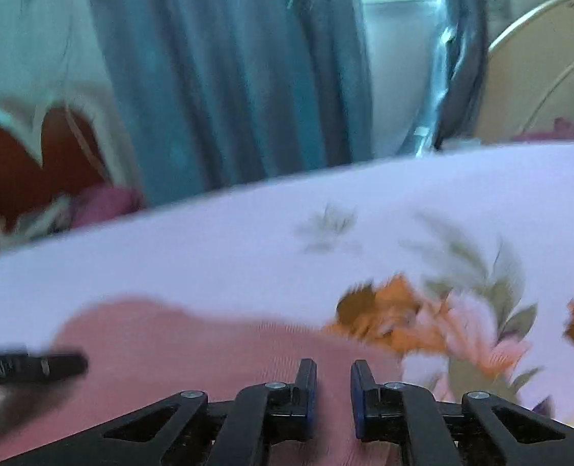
<question>Find out if the spot at (71, 171) is farther than 3000 millimeters from the camera</question>
<answer>no</answer>
<question>Estimate depth: the spot at (330, 82).</question>
<answer>1062 millimeters</answer>
<question>What's the camera depth reading for the spot at (304, 12)?</question>
<answer>959 millimeters</answer>
<question>Give me the range from the camera to the spot at (365, 182).</question>
<answer>375 millimeters</answer>
<question>Give me the depth of the spot at (443, 106).</question>
<answer>1015 millimeters</answer>
